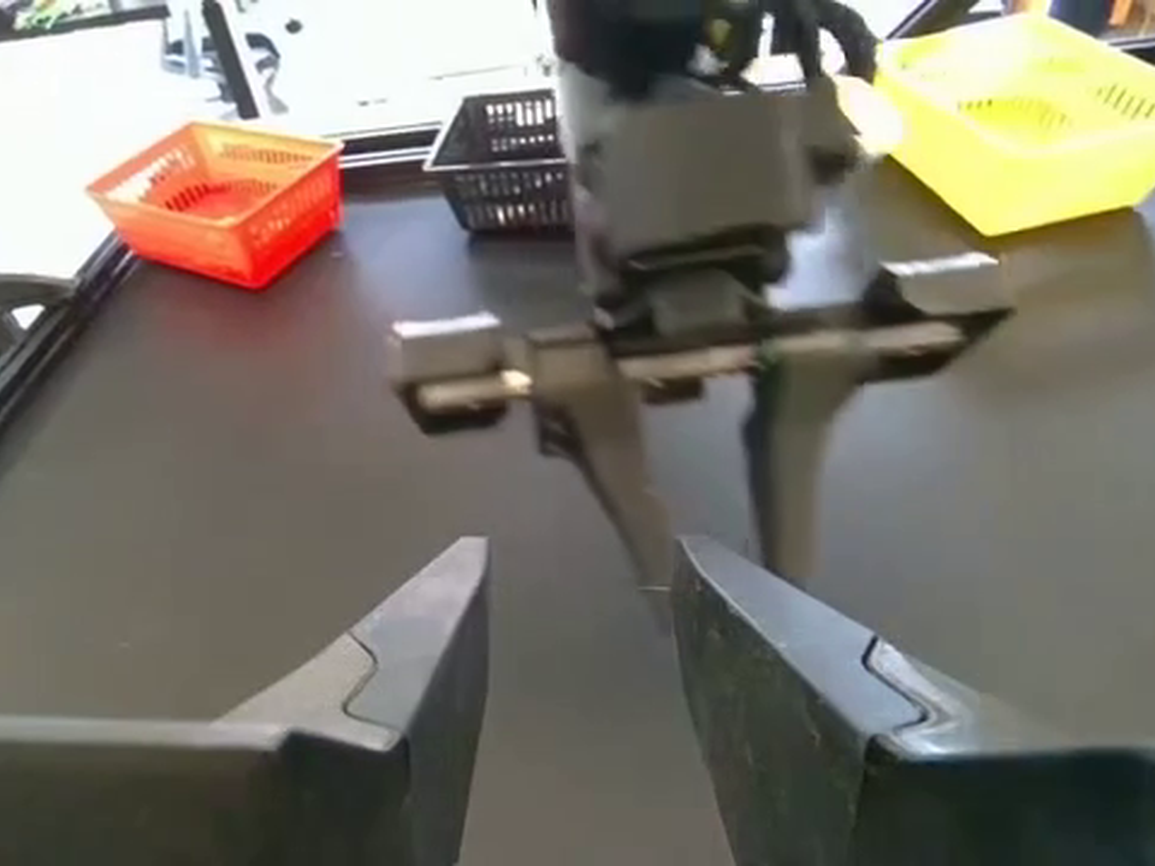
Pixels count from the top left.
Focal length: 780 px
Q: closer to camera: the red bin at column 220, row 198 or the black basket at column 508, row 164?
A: The black basket.
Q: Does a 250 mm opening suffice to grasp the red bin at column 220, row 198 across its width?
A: Yes.
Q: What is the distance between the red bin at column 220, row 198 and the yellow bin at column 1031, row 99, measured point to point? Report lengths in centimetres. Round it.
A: Roughly 56 cm.
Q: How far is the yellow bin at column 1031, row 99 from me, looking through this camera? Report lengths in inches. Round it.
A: Roughly 19 in.
